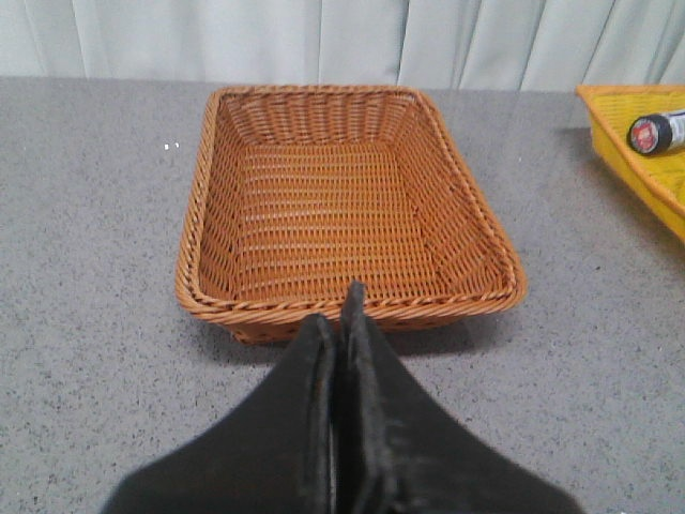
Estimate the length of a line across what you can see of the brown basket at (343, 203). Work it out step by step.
True size ~ 24.2 cm
Edge pixels: (185, 216), (488, 208)
Size in the image = sqrt((488 - 185)**2 + (216 - 208)**2) = 303 px
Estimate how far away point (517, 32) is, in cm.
73.7
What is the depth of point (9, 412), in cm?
34.1
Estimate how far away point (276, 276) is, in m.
0.43
